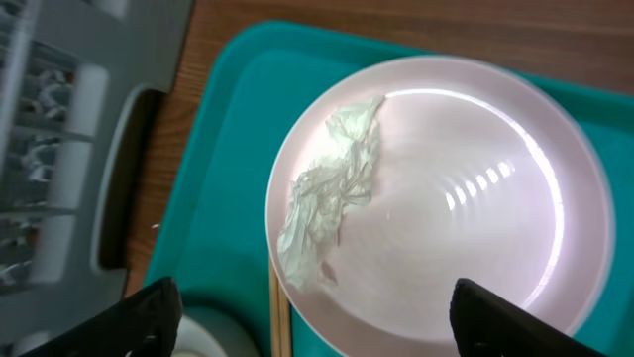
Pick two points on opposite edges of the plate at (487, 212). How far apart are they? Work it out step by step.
True span ≈ 19.8 cm
Opposite edges: (268, 235), (604, 175)
Span in pixels = √((604 − 268)² + (235 − 175)²) = 341 px
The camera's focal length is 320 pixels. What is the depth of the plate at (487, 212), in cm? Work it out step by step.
Depth = focal length × true span ÷ span in pixels = 320 × 19.8 ÷ 341 = 18.6 cm
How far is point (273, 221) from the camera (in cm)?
22.5
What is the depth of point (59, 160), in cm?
22.2
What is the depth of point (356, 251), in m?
0.220
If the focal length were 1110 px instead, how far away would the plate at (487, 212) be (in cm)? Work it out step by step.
Depth = focal length × true span ÷ span in pixels = 1110 × 19.8 ÷ 341 = 64.5 cm
